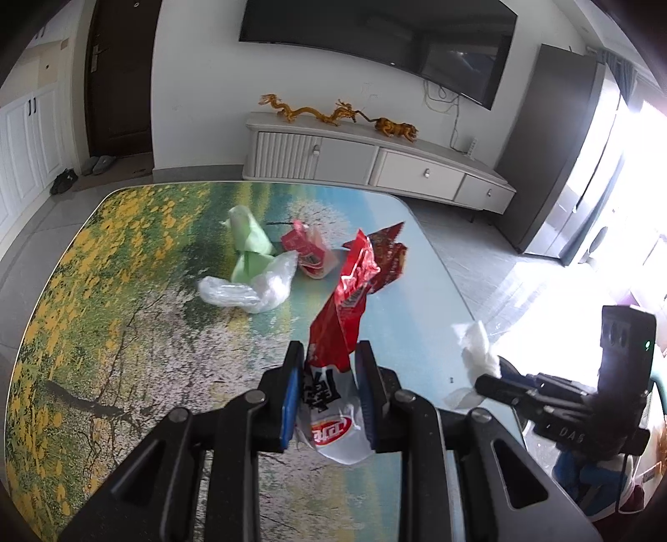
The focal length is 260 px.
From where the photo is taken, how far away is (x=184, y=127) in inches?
41.20

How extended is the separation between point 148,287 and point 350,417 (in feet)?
0.83

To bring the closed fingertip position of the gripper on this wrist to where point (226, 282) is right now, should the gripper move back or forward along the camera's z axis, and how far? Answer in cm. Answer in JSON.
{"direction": "forward", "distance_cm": 6.6}

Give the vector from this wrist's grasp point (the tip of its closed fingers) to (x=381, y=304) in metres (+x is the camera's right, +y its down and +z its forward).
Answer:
(0.057, -0.008, 0.148)

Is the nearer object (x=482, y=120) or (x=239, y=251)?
(x=239, y=251)

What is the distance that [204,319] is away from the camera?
0.727 feet

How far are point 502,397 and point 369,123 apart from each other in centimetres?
144.8

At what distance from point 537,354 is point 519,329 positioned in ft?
0.54

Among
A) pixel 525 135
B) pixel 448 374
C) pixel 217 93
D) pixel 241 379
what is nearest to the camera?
pixel 241 379

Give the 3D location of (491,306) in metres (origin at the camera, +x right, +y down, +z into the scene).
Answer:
(0.776, 0.123, 1.048)

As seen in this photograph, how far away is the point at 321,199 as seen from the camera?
1.352 ft

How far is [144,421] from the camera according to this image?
141 mm

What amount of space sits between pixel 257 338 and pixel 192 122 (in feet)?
4.59

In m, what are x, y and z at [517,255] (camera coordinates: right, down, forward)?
(1.379, -0.189, 1.512)

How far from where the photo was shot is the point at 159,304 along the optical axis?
0.22 metres

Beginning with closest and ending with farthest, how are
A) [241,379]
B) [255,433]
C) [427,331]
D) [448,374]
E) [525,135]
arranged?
1. [255,433]
2. [241,379]
3. [448,374]
4. [427,331]
5. [525,135]

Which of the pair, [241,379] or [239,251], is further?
[239,251]

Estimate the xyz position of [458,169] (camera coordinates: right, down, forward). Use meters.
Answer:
(0.763, -0.661, 1.275)

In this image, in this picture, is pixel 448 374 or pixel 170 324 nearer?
pixel 170 324

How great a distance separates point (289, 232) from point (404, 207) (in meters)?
0.26

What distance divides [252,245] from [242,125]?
4.120ft

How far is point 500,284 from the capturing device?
1196mm

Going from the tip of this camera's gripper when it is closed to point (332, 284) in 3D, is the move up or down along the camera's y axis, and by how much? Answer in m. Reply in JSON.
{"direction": "up", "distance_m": 0.030}

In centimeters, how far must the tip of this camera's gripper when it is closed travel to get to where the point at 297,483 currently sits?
11.5

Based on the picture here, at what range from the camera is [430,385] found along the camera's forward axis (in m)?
0.22

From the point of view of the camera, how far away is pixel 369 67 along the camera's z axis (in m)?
1.00

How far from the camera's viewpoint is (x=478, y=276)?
1.19 metres
